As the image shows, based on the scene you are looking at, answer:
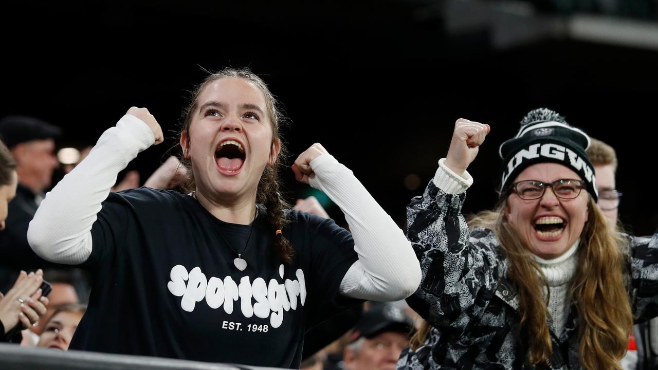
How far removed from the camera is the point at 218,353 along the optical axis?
11.7ft

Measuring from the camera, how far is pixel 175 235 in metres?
3.73

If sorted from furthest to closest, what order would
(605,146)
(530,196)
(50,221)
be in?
(605,146)
(530,196)
(50,221)

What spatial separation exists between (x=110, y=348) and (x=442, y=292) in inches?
45.3

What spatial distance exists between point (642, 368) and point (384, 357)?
1.45 m

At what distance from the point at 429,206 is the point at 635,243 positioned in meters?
1.05

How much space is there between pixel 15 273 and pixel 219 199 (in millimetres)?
3562

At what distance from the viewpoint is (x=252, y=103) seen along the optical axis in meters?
4.09

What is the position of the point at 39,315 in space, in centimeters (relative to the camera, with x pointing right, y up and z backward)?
(-92, -41, -479)

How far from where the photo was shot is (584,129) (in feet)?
71.6

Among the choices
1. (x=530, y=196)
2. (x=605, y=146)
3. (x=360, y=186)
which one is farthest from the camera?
(x=605, y=146)

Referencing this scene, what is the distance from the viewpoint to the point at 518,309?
459cm

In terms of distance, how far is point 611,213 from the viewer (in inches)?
243

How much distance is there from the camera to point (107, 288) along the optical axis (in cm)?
354

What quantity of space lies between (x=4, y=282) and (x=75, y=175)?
3.98m

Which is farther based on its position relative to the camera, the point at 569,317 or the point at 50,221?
the point at 569,317

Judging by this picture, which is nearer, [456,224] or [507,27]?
[456,224]

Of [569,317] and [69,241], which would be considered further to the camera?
[569,317]

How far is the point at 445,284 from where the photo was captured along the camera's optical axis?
4.27m

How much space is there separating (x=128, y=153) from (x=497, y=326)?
153cm

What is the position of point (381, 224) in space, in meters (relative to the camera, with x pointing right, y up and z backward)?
(0.14, -0.10, -3.92)

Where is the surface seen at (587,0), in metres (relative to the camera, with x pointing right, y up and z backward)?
(3.43, 2.44, -20.03)

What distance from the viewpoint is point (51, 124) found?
19781 mm
